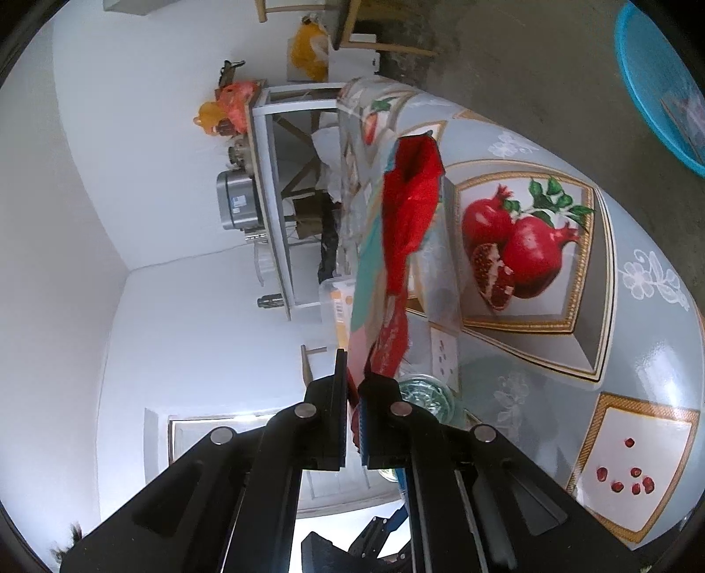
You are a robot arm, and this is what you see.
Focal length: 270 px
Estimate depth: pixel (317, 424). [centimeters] 7.8 cm.
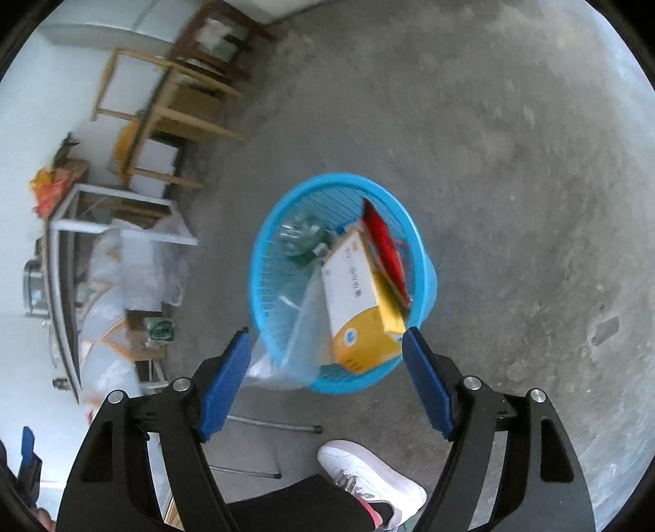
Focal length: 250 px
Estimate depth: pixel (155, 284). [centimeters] 121.3 cm.
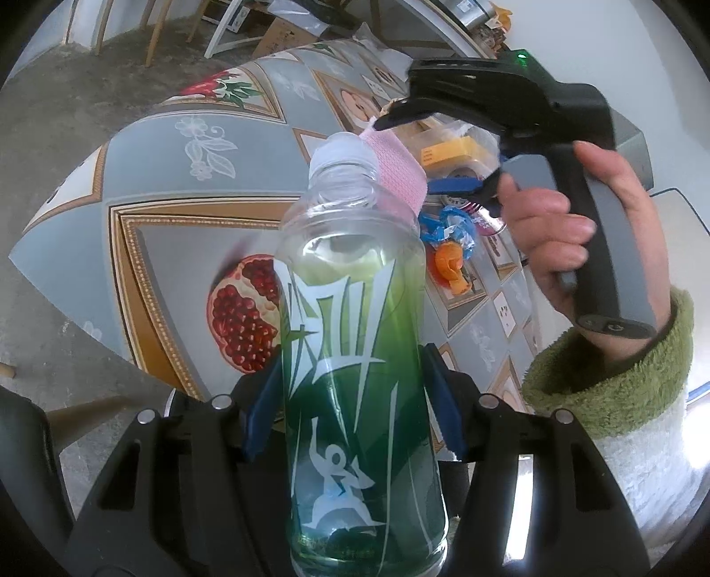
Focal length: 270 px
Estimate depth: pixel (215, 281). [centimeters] 12.0 cm.
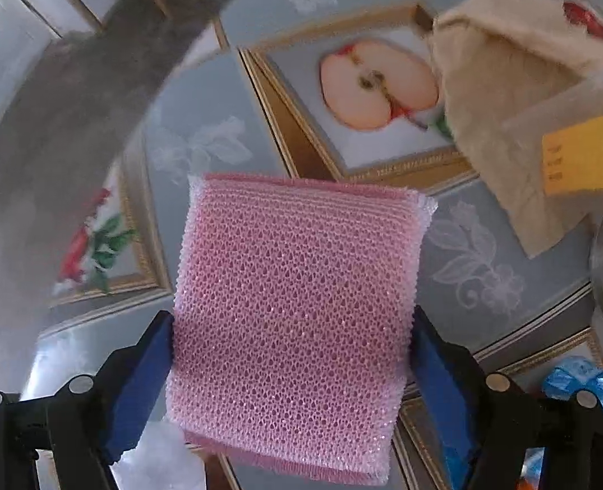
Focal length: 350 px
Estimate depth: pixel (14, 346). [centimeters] 78.2 cm.
